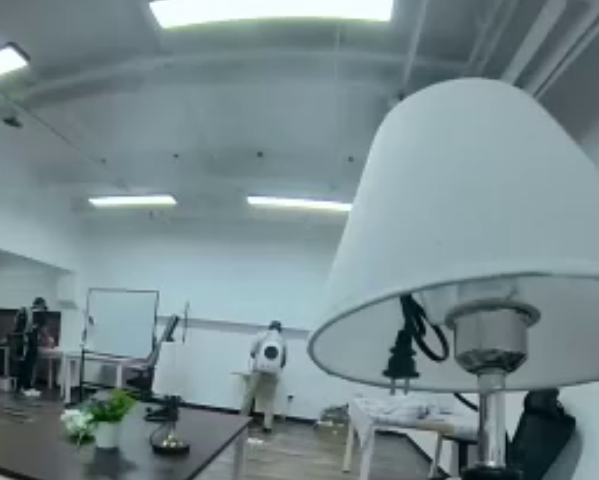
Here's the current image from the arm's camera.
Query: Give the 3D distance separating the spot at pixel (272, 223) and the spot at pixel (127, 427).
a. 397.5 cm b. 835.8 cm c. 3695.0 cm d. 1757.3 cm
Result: a. 397.5 cm
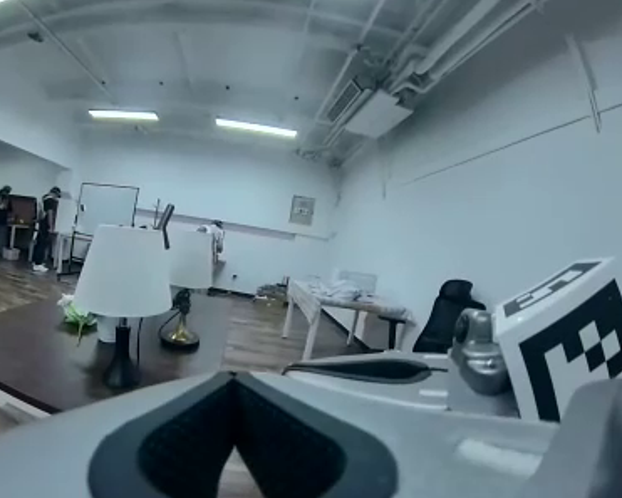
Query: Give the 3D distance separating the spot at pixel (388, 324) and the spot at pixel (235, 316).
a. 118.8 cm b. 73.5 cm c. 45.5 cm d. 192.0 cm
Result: d. 192.0 cm
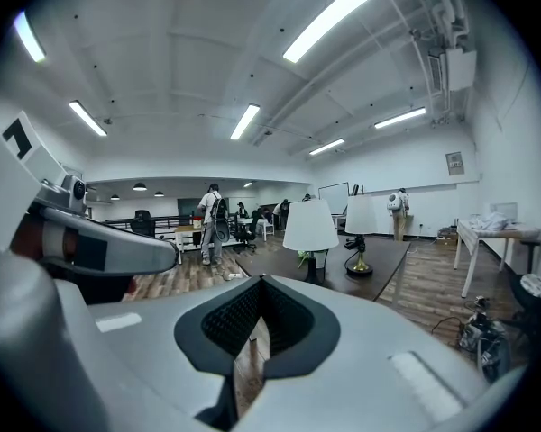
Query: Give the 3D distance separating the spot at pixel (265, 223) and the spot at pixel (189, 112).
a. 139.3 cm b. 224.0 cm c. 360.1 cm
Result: c. 360.1 cm
